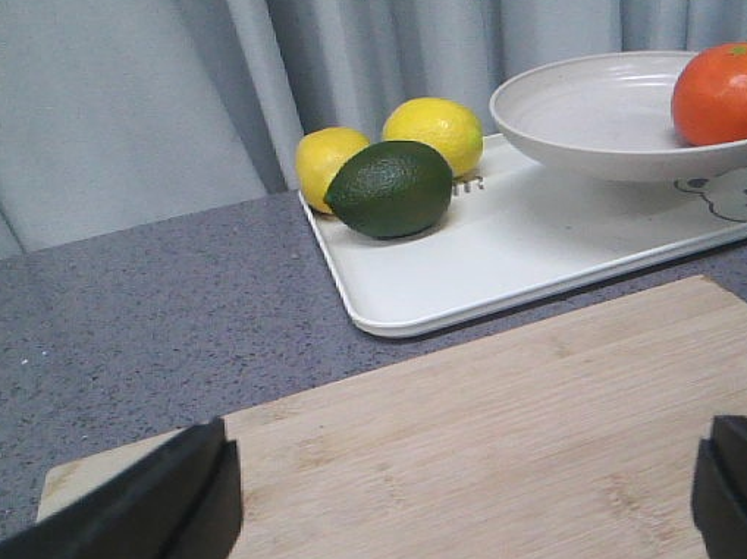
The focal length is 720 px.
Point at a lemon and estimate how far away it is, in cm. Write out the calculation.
Pixel: (442, 123)
Edges: (398, 108), (481, 152)
Apparent span = sqrt((481 - 398)^2 + (152 - 108)^2) = 94 px
Physical span: about 7.3 cm
Depth = focal length * physical span / apparent span = 720 * 7.3 / 94 = 55.9 cm
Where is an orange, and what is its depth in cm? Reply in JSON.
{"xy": [738, 91], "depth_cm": 41.7}
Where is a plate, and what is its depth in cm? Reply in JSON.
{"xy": [589, 116], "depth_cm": 51.4}
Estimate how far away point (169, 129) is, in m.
0.57
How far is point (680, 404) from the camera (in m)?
0.30
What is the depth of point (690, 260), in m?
0.43
